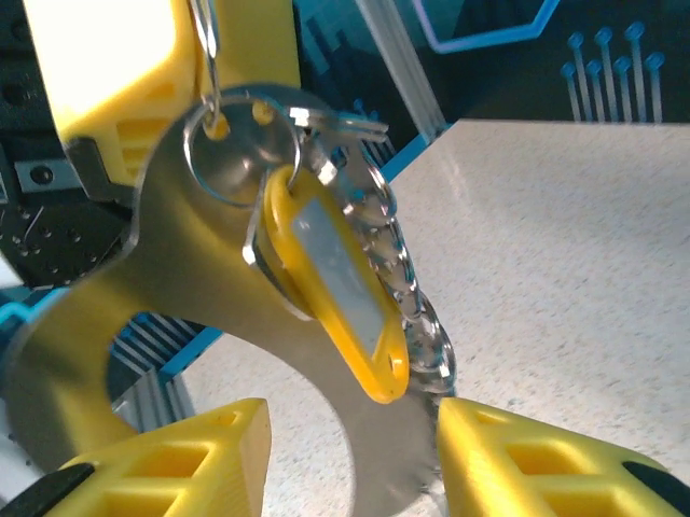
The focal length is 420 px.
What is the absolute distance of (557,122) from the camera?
0.662 meters

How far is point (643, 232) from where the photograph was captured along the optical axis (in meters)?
0.442

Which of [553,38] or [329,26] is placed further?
[329,26]

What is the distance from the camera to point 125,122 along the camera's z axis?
0.078m

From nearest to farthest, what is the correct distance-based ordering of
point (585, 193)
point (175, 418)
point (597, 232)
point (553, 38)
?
point (597, 232), point (585, 193), point (553, 38), point (175, 418)

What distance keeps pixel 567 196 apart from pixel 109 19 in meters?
0.570

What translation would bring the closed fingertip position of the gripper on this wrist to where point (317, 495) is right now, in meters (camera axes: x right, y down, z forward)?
(-0.030, 0.197, 0.323)

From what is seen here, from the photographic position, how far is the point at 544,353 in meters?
0.403

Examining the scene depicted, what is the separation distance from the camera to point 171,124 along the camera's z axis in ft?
0.250

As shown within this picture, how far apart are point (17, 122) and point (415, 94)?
0.821 meters

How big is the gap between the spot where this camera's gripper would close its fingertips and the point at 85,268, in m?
0.190

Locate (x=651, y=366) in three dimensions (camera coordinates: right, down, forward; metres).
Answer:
(0.254, 0.087, 0.347)

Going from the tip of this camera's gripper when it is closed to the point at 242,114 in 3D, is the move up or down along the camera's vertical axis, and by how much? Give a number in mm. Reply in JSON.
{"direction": "up", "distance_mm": 60}

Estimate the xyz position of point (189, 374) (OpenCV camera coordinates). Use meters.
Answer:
(-0.259, 0.183, 0.691)

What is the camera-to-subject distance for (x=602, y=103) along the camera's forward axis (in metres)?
0.585

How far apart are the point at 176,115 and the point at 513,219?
542 millimetres

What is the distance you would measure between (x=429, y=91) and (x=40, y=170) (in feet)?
2.703

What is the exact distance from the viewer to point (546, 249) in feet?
1.616

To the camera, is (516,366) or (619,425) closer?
(619,425)

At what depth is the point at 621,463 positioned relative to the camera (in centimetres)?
6.2

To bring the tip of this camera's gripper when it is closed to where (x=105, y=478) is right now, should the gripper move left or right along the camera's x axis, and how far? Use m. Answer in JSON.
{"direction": "left", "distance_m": 0.037}

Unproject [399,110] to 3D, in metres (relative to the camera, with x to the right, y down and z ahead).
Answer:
(0.108, -0.313, 0.864)

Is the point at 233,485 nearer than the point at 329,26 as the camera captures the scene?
Yes

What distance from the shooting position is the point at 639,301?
392 mm

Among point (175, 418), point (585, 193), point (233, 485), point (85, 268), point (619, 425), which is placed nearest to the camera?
point (233, 485)

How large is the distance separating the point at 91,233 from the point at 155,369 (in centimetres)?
62.3

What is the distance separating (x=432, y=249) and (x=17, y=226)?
1.590 ft
